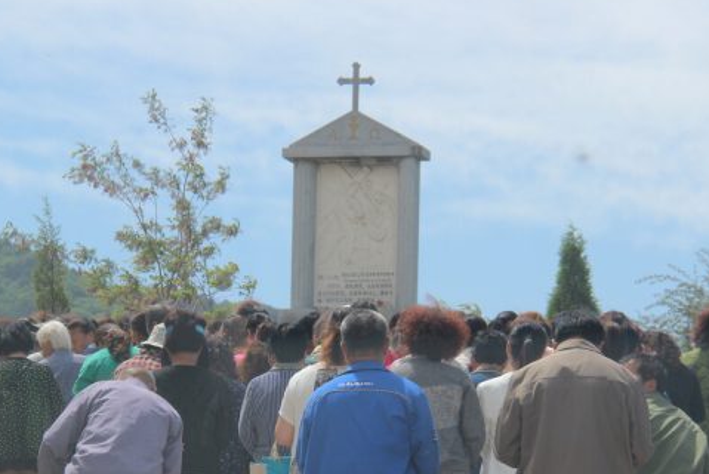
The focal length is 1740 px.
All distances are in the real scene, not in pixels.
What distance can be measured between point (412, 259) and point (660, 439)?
13.9 m

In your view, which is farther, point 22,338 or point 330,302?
point 330,302

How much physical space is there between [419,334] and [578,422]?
2.01m

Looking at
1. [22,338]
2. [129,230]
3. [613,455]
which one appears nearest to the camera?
[613,455]

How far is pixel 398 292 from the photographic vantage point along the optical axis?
74.5 feet

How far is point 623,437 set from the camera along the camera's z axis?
8.07 m

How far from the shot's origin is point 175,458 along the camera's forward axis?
372 inches

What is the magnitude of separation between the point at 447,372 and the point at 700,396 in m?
3.24

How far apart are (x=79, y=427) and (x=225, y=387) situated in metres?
1.89

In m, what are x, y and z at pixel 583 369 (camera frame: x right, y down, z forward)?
(1.07, 0.62, 8.10)

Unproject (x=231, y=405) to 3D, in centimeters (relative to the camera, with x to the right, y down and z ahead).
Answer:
(-78, 107, 1108)

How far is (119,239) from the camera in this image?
105 ft

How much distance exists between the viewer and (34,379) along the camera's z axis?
44.2 ft

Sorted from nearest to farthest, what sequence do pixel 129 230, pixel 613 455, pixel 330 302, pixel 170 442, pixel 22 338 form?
1. pixel 613 455
2. pixel 170 442
3. pixel 22 338
4. pixel 330 302
5. pixel 129 230

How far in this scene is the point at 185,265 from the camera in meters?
32.0

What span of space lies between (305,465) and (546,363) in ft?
4.08

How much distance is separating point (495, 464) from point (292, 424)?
160 cm

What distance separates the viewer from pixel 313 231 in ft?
75.5

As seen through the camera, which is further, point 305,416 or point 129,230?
point 129,230

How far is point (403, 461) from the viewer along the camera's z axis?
26.7 ft

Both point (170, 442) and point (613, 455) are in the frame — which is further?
point (170, 442)

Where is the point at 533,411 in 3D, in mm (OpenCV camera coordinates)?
(839, 814, 8113)

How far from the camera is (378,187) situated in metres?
22.8
